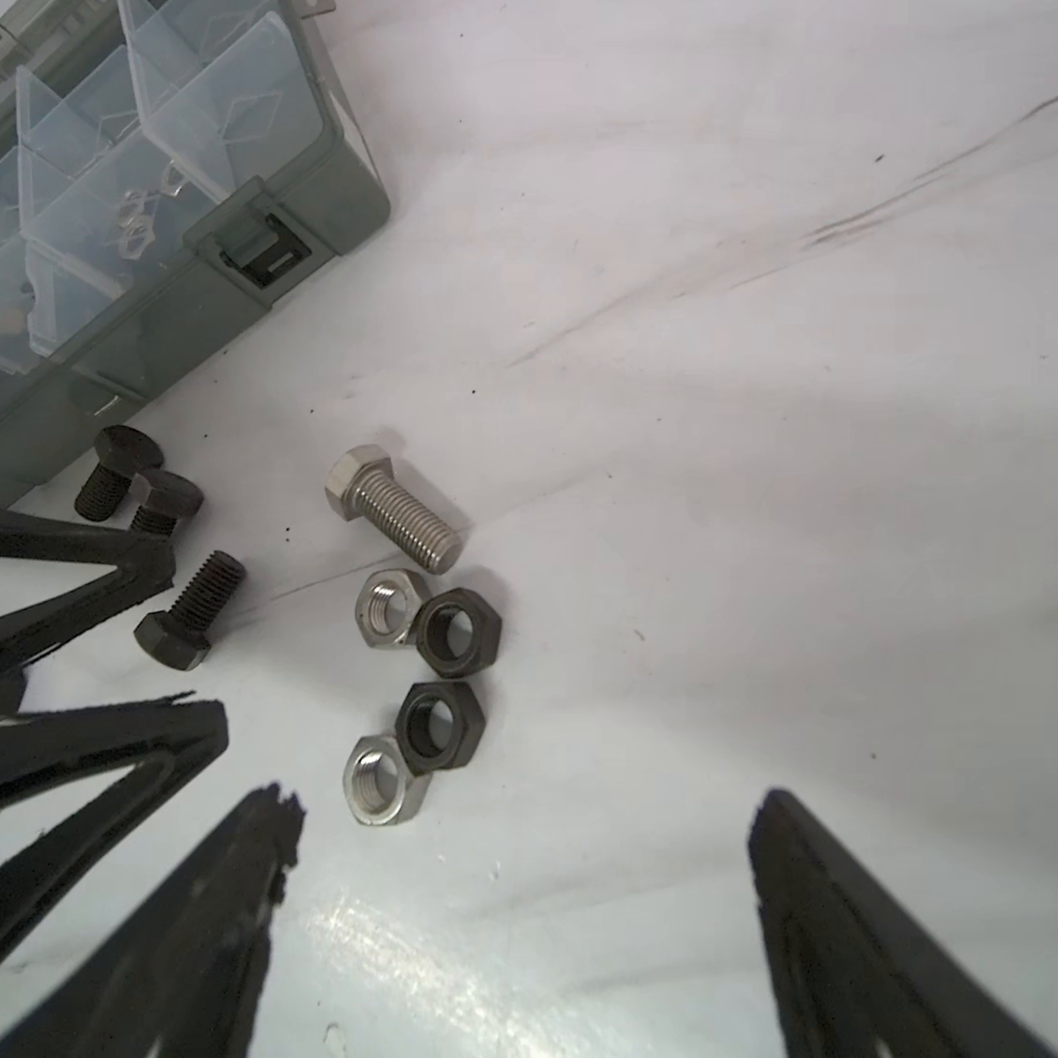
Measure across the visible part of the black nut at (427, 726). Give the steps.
True size ~ 2.9 cm
Edge pixels: (394, 732), (485, 718)
Size in pixels = sqrt((485 - 394)**2 + (732 - 718)**2) = 92 px
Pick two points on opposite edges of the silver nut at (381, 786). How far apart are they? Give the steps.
True size ~ 2.6 cm
Edge pixels: (351, 755), (411, 816)
Size in pixels = sqrt((411 - 351)**2 + (816 - 755)**2) = 86 px
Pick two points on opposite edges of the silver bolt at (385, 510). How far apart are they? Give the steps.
True size ~ 5.1 cm
Edge pixels: (340, 459), (441, 572)
Size in pixels = sqrt((441 - 340)**2 + (572 - 459)**2) = 152 px
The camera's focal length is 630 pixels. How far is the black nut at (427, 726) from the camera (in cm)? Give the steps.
Depth = focal length * true size / size in pixels = 630 * 2.9 / 92 = 19.9 cm
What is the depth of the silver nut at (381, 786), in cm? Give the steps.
Depth = focal length * true size / size in pixels = 630 * 2.6 / 86 = 19.0 cm
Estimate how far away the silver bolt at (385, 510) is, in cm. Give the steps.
Depth = focal length * true size / size in pixels = 630 * 5.1 / 152 = 21.1 cm
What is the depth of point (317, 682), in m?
0.226
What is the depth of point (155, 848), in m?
0.233
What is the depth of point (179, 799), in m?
0.235
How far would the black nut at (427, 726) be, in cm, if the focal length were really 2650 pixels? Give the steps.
Depth = focal length * true size / size in pixels = 2650 * 2.9 / 92 = 83.5 cm
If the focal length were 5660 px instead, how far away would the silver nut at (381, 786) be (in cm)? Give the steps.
Depth = focal length * true size / size in pixels = 5660 * 2.6 / 86 = 171.1 cm
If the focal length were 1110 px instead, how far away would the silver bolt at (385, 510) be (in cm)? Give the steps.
Depth = focal length * true size / size in pixels = 1110 * 5.1 / 152 = 37.2 cm
